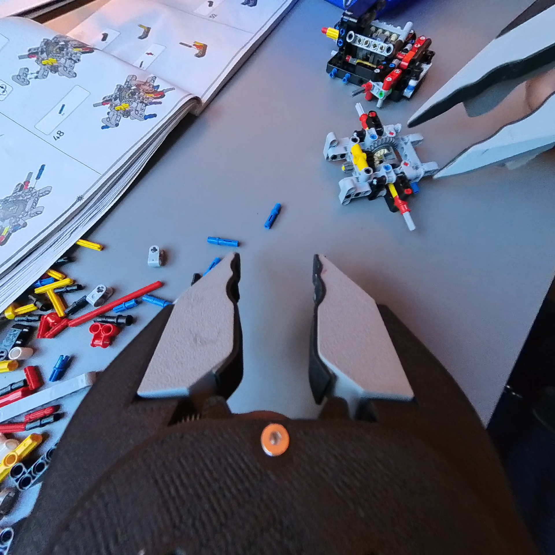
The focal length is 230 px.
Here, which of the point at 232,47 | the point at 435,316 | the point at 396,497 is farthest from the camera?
the point at 232,47

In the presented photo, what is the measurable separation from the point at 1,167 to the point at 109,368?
0.820ft

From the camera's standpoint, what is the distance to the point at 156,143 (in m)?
0.204

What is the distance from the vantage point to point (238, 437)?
5.0 centimetres

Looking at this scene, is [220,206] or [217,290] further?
[220,206]

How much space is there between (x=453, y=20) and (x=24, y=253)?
53.2cm

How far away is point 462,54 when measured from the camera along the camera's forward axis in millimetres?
277

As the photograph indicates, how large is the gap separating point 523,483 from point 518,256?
16.1 centimetres

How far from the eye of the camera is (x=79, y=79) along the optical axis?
0.215 metres

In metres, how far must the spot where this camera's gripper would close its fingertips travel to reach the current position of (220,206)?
0.079

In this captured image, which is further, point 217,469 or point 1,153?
point 1,153

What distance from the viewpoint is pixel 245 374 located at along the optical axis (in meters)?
0.154

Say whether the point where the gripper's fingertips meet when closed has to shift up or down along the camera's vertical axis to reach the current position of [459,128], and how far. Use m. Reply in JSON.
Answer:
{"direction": "up", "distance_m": 0.135}

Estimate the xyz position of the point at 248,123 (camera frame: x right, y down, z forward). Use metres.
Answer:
(-0.029, -0.152, 0.230)

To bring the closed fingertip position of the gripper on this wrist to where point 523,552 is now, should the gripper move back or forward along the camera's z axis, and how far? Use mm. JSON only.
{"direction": "back", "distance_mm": 113}

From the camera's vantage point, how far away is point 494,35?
291 millimetres

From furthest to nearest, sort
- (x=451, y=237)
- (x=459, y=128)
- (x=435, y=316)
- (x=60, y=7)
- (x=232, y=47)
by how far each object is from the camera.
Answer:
(x=60, y=7)
(x=232, y=47)
(x=459, y=128)
(x=451, y=237)
(x=435, y=316)

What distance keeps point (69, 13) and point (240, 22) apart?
8.26 inches

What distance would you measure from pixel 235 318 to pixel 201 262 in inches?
4.14

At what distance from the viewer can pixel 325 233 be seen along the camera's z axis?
191 mm

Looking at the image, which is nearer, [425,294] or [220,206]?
[425,294]

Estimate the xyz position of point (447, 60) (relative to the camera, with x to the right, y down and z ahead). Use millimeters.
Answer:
(199, -253, 272)

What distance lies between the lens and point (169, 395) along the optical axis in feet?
0.204

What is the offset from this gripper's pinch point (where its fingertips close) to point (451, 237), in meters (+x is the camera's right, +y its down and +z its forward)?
(0.144, -0.018, 0.041)

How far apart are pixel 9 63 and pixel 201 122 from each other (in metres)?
0.174

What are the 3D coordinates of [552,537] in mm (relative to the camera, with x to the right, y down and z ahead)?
(163, 154, 138)

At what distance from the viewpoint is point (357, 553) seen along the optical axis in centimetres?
3.7
